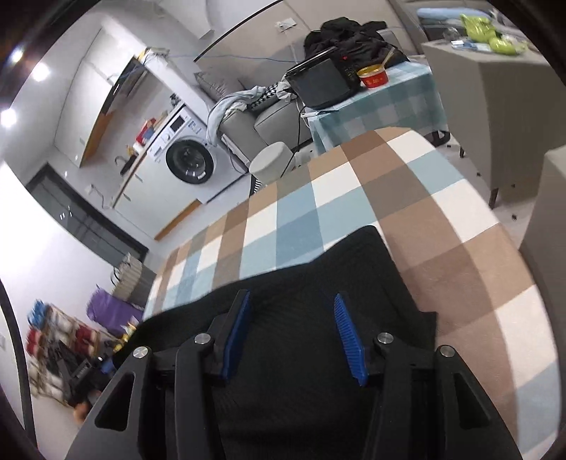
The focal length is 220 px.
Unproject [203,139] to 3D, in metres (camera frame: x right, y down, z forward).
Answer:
(-0.842, -0.992, 1.785)

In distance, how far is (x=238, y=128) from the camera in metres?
1.52

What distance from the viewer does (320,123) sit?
80.7 cm

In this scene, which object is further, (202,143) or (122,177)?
(122,177)

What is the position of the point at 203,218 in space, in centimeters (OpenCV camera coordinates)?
(-96.3, -26.9, 221.2)

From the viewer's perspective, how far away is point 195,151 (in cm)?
187.1

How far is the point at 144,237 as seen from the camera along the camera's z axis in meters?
2.87

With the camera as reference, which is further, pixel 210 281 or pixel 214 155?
pixel 214 155

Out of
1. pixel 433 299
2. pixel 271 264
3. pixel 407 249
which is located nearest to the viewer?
pixel 433 299

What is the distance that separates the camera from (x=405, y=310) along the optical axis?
0.486 feet

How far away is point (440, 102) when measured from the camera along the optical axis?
639 millimetres

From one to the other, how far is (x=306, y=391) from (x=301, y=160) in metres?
1.52

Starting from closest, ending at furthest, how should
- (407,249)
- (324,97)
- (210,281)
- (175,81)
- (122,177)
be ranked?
(407,249) → (210,281) → (324,97) → (175,81) → (122,177)

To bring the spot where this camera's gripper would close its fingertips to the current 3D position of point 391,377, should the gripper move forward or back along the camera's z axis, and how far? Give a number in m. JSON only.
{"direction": "back", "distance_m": 0.074}

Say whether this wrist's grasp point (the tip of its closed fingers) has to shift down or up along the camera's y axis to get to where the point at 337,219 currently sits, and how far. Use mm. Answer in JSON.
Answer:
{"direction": "up", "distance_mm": 68}

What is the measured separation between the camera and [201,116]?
164.2 cm

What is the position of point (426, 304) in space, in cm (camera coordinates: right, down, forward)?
(11.2, 5.1, 15.0)

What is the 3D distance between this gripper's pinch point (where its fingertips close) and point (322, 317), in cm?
7.5

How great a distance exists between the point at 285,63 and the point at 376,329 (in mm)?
2467

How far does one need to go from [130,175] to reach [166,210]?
73.0 centimetres

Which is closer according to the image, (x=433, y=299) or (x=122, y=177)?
(x=433, y=299)

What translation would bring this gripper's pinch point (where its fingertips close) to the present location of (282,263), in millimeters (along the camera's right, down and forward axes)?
(-14, -9, 161)

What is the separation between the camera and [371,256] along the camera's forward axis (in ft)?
0.64

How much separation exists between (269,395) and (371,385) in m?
0.15

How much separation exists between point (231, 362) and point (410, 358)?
68 mm

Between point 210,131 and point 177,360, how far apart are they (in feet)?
6.02

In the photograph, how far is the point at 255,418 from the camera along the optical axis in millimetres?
155
